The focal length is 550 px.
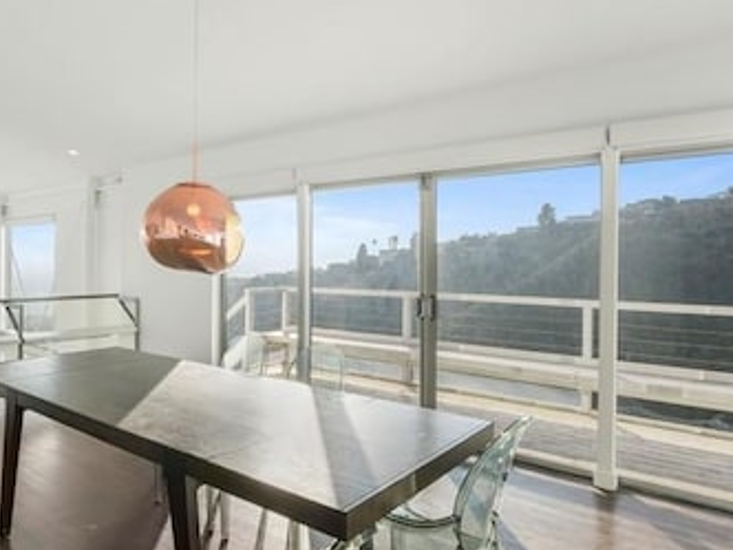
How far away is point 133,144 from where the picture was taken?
5048 mm

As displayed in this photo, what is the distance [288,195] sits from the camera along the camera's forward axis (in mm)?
4715

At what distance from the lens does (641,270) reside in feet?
11.0

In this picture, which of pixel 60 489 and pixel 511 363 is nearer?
pixel 60 489

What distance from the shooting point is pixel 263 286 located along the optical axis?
16.5 feet

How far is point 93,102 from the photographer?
13.9 feet

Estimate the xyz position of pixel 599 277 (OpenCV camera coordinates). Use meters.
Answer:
(1.30, 0.00, 3.40)

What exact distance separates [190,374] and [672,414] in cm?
271

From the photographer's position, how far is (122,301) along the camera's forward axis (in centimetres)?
573

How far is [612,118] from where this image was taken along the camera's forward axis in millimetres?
3257

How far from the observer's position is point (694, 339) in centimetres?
328

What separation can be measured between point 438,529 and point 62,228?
6.16 metres

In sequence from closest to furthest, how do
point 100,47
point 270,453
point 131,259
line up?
point 270,453 < point 100,47 < point 131,259

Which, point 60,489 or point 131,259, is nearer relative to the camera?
point 60,489

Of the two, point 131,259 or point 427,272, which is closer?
point 427,272

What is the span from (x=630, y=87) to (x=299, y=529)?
285cm

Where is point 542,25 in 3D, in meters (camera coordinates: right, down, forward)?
(0.88, -1.30, 2.94)

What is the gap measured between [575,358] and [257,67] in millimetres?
2787

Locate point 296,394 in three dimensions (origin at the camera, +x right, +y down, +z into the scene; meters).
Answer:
(-0.31, 0.50, 2.31)

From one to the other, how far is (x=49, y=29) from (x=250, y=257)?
101 inches

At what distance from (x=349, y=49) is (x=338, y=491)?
2.70 metres

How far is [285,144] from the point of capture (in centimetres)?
460

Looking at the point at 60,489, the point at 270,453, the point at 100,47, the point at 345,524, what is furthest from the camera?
the point at 100,47
